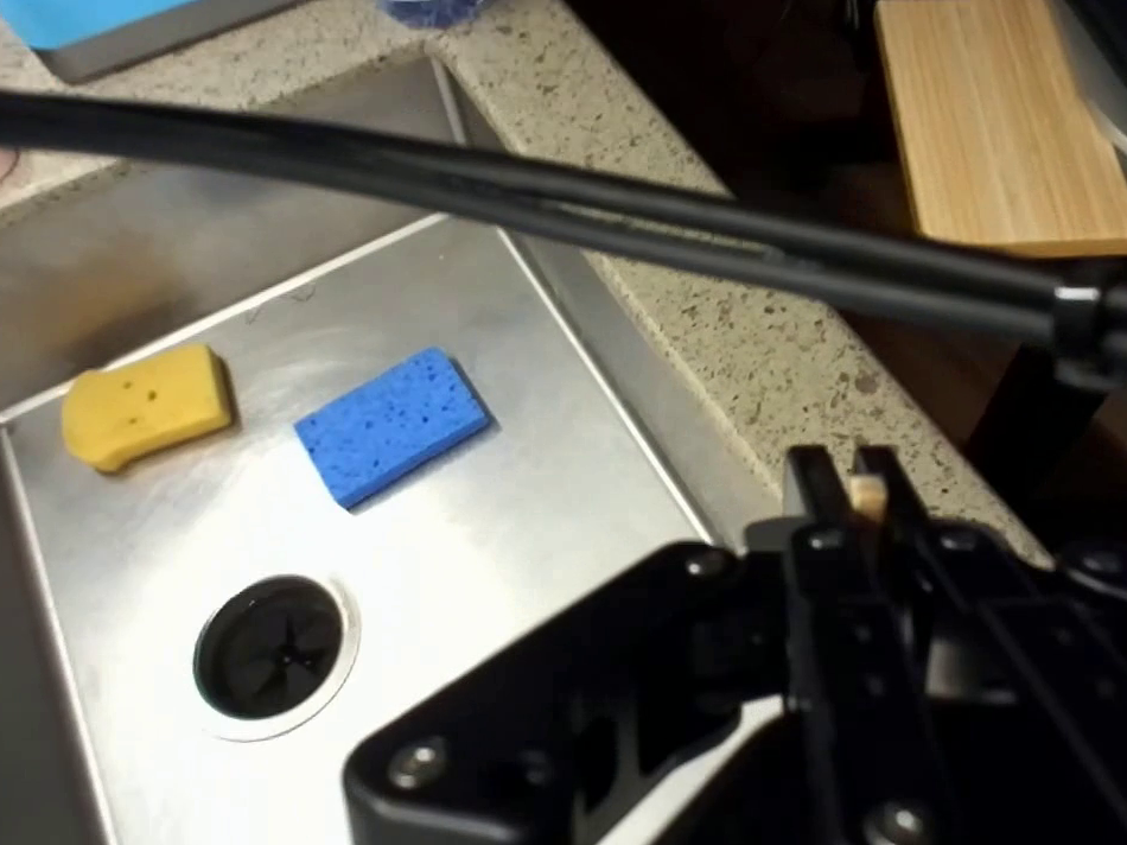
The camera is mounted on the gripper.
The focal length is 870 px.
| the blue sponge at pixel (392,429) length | 4.5 in |
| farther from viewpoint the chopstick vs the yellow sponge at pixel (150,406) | The yellow sponge |
